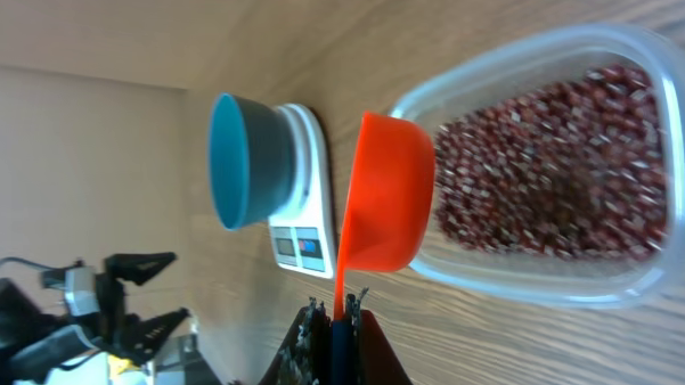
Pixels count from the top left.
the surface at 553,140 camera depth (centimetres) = 19.4
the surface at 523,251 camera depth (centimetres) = 20.8
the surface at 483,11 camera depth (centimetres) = 26.0
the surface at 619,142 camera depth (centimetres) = 16.7
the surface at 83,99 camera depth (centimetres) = 96.6
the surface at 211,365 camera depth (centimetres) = 101.4
